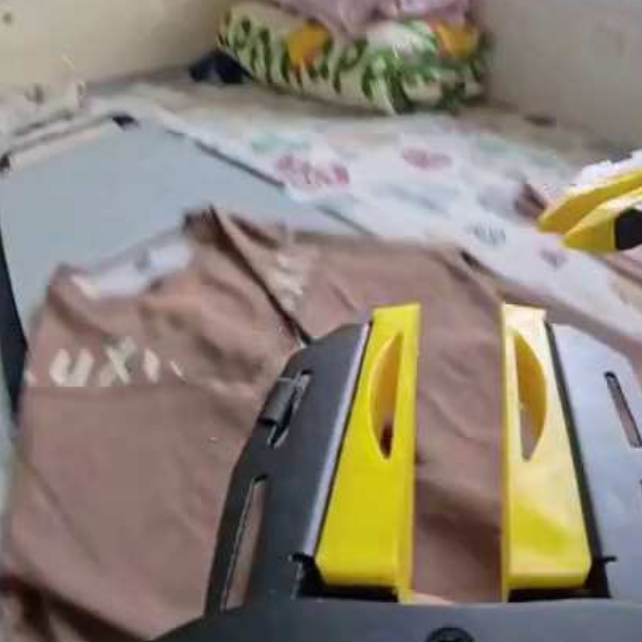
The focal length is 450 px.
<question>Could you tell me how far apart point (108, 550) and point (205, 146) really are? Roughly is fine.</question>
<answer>distance from point (108, 550) to point (205, 146) is roughly 1.24 m</answer>
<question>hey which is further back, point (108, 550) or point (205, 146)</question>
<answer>Of point (108, 550) and point (205, 146), the one sitting further away is point (205, 146).</answer>
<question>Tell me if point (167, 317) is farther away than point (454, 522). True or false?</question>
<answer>true</answer>
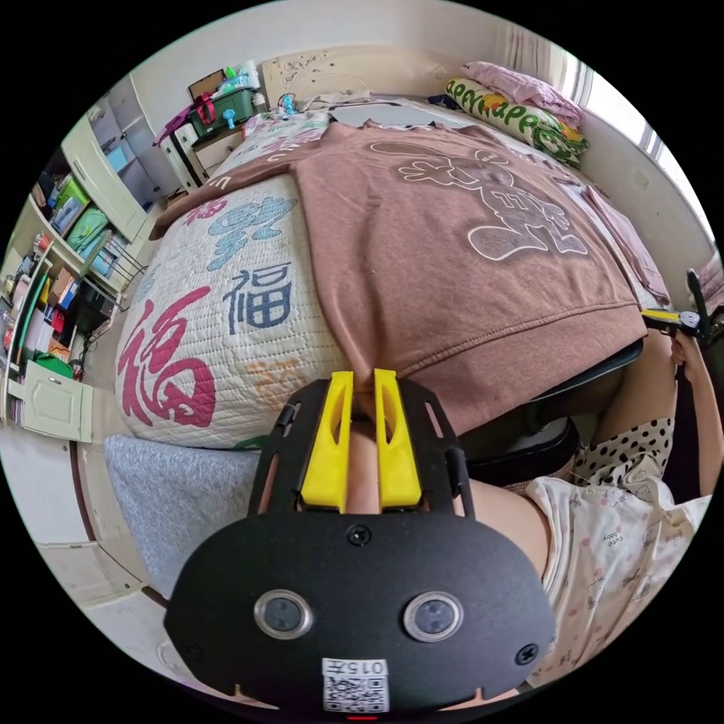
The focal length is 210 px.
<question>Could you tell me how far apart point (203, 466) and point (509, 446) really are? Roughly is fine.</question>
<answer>distance from point (203, 466) to point (509, 446) is roughly 1.10 m</answer>
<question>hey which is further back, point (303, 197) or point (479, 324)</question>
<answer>Of point (303, 197) and point (479, 324), the one sitting further away is point (303, 197).</answer>
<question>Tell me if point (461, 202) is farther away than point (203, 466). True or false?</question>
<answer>true</answer>
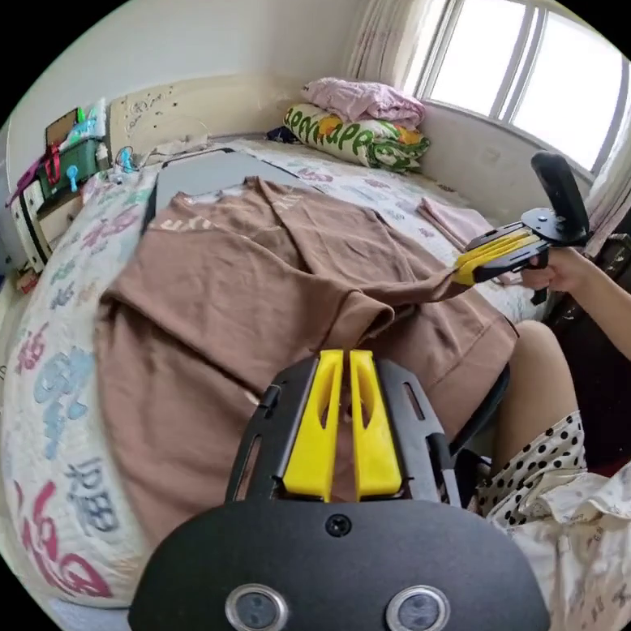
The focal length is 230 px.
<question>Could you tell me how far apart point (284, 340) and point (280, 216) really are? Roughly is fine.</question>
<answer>distance from point (284, 340) to point (280, 216) is roughly 0.44 m</answer>
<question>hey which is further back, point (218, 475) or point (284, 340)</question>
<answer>Of point (218, 475) and point (284, 340), the one sitting further away is point (284, 340).</answer>
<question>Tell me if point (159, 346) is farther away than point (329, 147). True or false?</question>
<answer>false</answer>
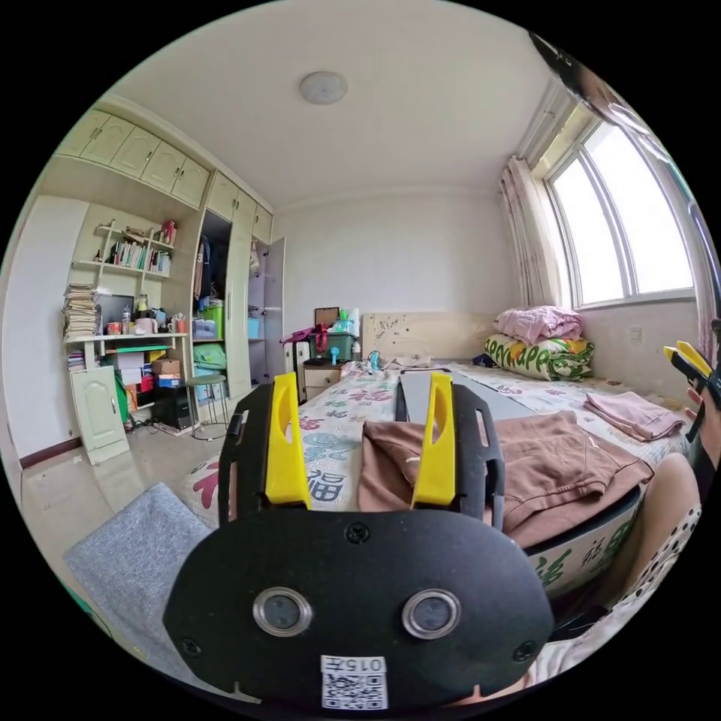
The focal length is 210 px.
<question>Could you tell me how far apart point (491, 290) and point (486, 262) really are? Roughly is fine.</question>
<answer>distance from point (491, 290) to point (486, 262) is roughly 0.49 m</answer>
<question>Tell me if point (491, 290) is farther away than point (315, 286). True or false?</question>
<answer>false</answer>
